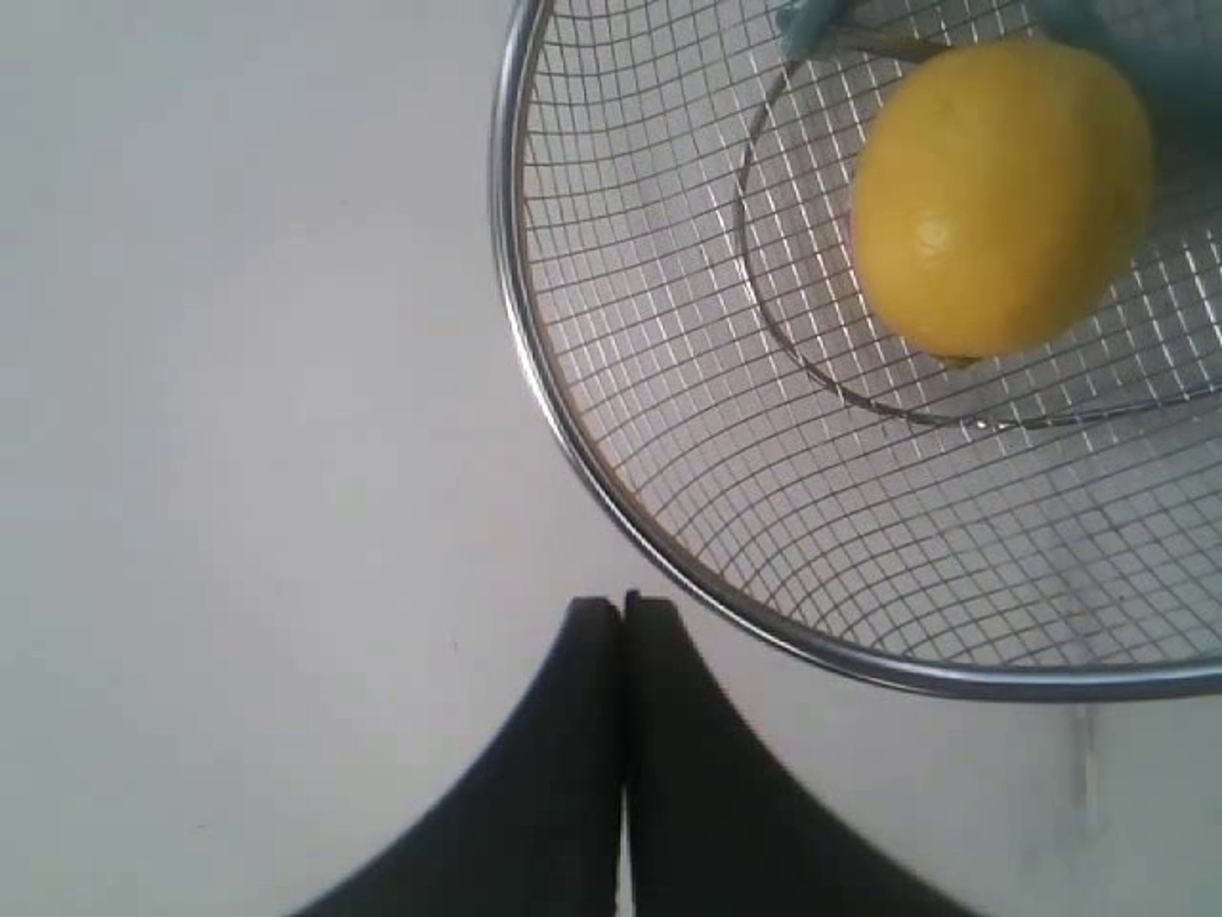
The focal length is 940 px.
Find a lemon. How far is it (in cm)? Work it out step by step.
Location: (1003, 186)
Opposite edges: (1002, 41), (1002, 352)
Size in pixels = 352 - 41 = 311 px
True size ≈ 5.9 cm
Depth = focal length * true size / size in pixels = 940 * 5.9 / 311 = 17.8 cm
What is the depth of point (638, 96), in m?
0.233
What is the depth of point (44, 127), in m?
0.245
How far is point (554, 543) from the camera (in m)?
0.247
